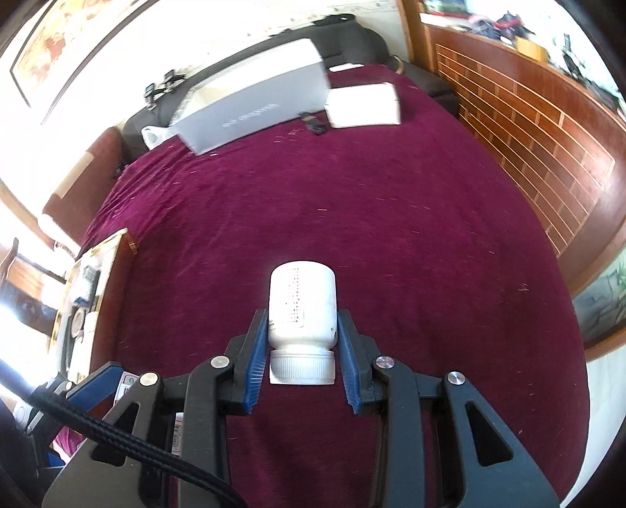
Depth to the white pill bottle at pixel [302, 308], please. 9.8cm
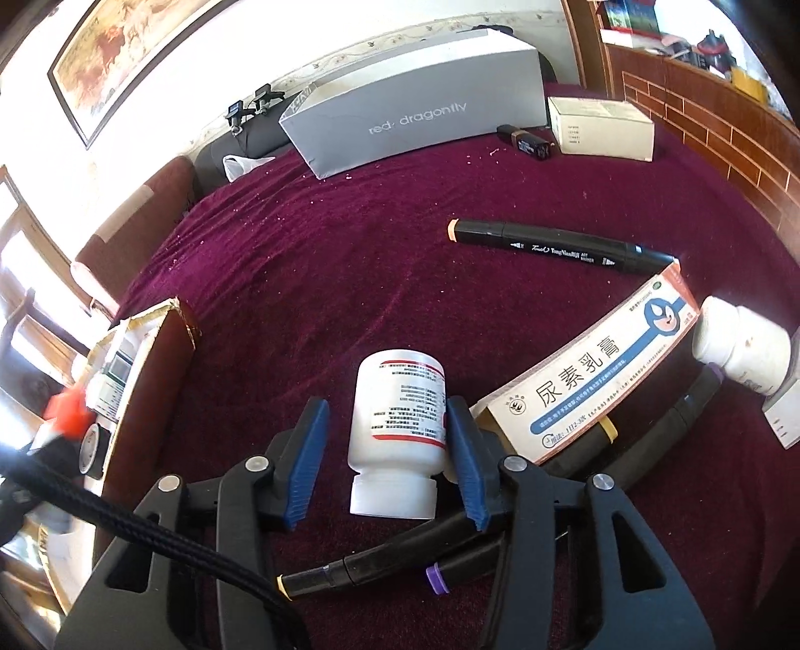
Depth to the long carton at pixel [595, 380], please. 9.2cm
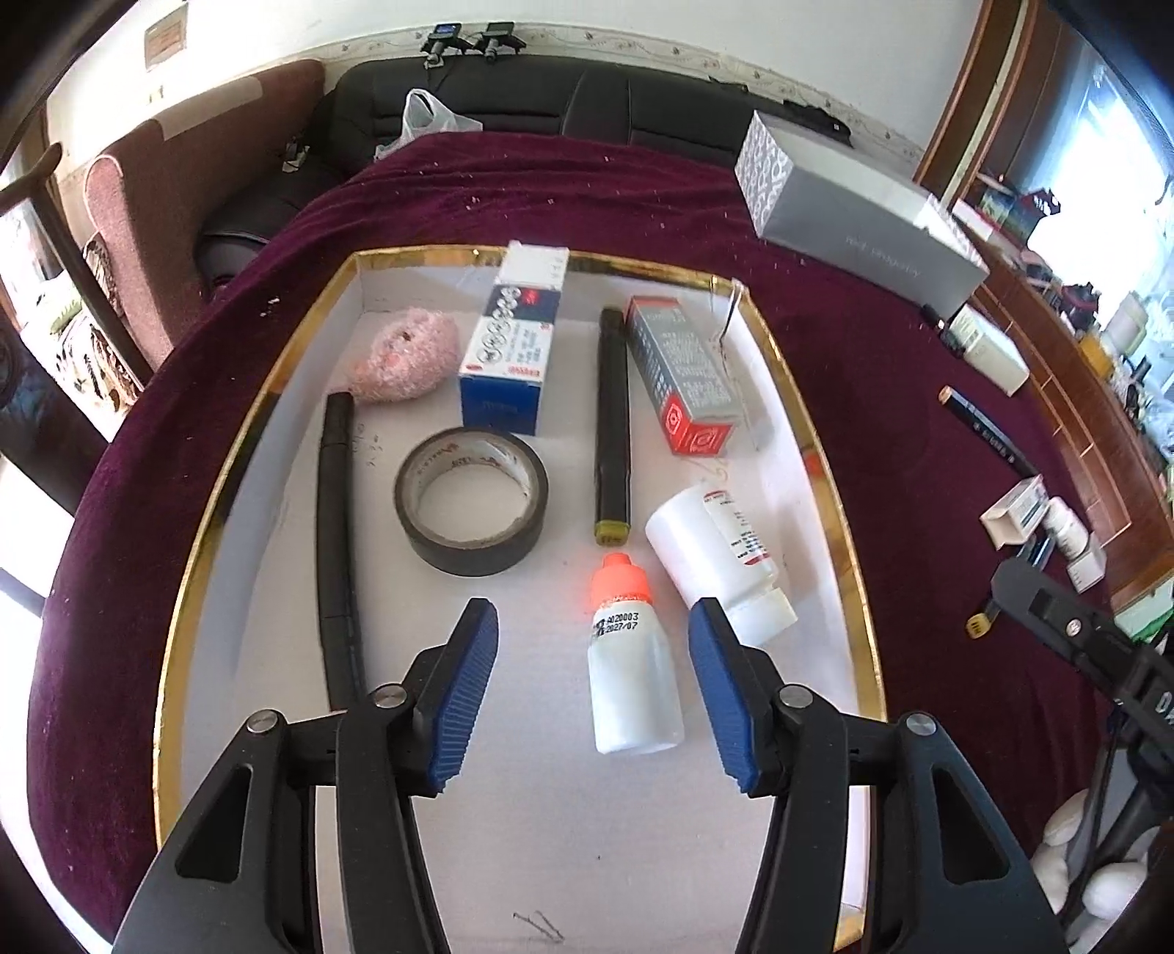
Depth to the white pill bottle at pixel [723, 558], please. 14.3cm
